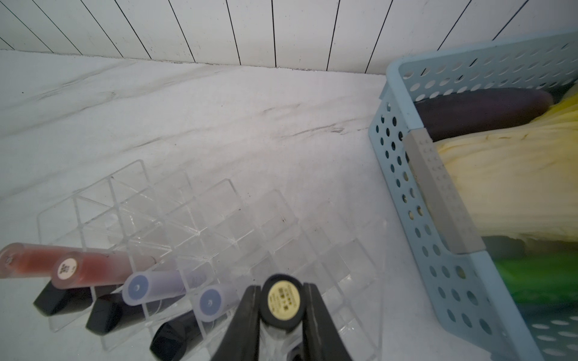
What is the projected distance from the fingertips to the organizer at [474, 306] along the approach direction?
1.9 cm

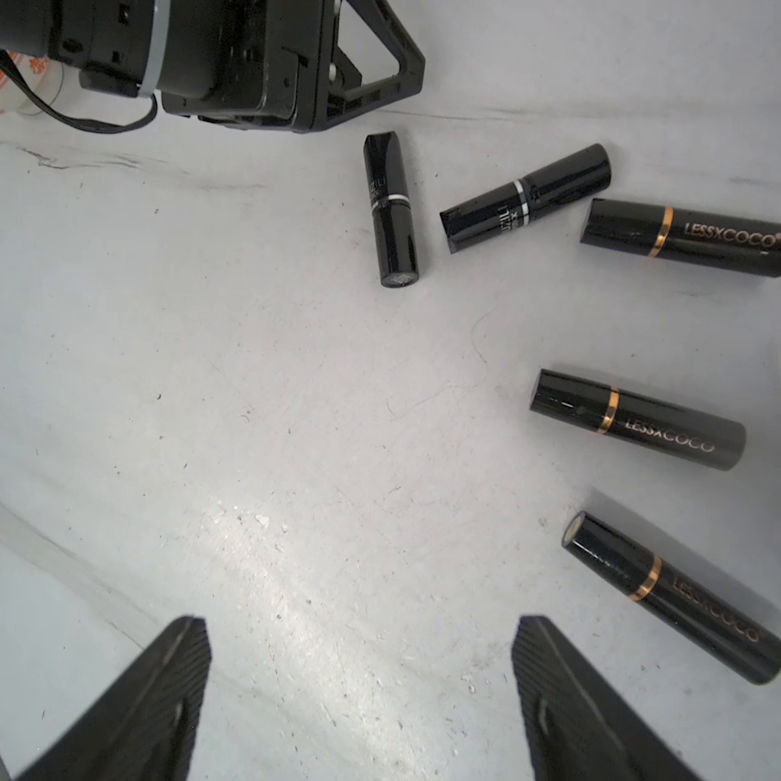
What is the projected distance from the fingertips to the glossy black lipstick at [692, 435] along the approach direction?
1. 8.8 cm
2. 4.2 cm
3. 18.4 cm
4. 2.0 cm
1. 8.8 cm

